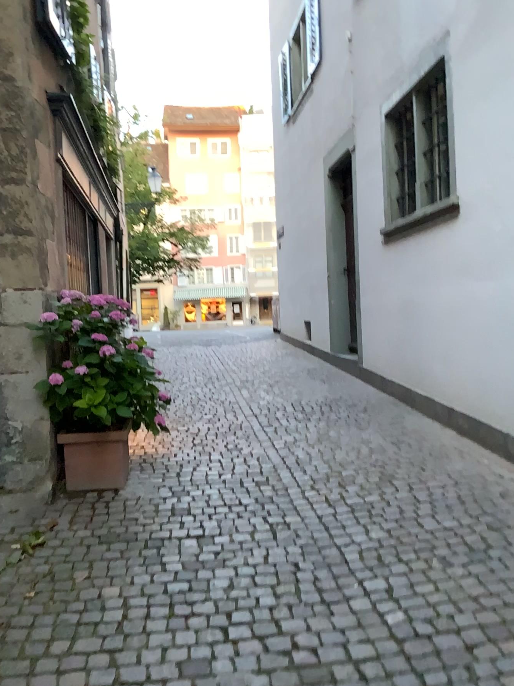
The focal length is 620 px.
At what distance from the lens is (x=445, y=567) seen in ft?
9.44

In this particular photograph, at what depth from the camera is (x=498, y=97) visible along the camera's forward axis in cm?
416

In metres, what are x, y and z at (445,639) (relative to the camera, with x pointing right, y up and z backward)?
(0.71, -1.11, -2.35)

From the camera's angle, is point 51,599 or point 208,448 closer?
point 51,599

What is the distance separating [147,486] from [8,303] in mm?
1479

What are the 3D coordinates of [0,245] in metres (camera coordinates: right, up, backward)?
(-1.59, 0.60, -3.77)

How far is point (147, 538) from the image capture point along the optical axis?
10.8 ft

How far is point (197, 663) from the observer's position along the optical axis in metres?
2.26

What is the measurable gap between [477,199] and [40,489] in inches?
143

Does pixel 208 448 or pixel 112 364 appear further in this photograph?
pixel 208 448

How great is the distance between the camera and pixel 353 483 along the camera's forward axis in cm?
402

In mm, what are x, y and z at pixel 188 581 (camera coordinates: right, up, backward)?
(-314, -1087, -2836)

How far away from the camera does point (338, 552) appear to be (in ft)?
10.1

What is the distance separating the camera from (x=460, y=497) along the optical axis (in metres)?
3.65

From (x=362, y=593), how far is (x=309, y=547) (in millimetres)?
498

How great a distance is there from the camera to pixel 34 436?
3.90 meters

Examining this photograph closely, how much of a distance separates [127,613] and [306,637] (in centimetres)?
75

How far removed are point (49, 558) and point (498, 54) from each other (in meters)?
4.16

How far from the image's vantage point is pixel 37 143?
3.96 m

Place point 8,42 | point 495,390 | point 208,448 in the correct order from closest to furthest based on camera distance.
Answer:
point 8,42 < point 495,390 < point 208,448

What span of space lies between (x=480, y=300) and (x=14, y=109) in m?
3.50

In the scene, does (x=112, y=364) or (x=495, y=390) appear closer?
(x=112, y=364)

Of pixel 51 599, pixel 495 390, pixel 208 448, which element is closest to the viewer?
pixel 51 599
